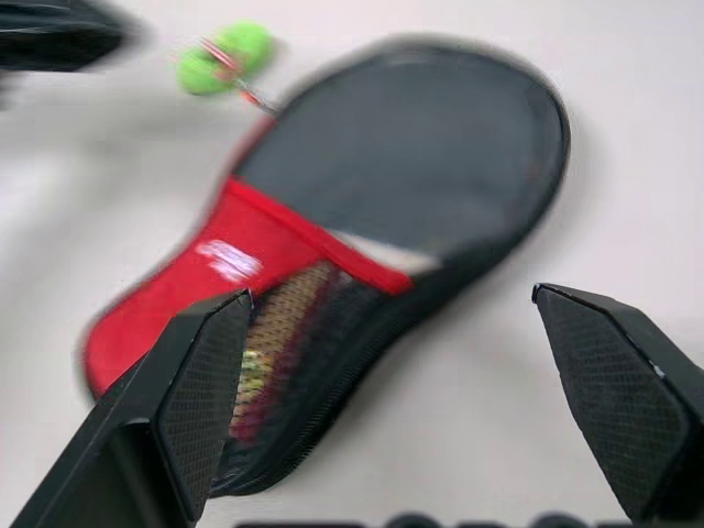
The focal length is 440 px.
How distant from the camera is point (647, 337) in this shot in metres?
0.071

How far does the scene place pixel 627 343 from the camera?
0.070m

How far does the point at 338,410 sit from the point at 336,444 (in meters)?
0.013

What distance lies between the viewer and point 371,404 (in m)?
0.182

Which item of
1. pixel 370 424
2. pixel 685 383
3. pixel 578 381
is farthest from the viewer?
pixel 370 424

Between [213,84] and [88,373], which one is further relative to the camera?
[213,84]

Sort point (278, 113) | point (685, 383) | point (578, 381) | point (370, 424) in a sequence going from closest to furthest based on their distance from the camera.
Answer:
point (685, 383) < point (578, 381) < point (370, 424) < point (278, 113)

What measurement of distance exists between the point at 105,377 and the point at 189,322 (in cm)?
14.8

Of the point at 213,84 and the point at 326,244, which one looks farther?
the point at 213,84

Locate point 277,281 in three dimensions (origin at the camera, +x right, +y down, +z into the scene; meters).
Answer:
(-0.033, 0.008, 0.205)

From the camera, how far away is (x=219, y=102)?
0.309 m

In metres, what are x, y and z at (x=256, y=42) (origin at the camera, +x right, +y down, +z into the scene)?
(-0.069, -0.171, 0.328)

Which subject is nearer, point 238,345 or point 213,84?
point 238,345

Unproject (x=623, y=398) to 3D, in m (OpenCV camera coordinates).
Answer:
(0.046, 0.022, 0.071)

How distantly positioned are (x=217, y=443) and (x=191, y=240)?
167 mm

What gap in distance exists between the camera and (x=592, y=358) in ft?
0.262

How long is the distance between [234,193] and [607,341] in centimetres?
19.9

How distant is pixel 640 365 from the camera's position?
0.067 m

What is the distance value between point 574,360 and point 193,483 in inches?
2.94

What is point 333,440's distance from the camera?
177mm

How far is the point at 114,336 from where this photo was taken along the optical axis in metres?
0.205

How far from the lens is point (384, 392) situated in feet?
0.602

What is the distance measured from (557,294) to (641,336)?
2.5 centimetres
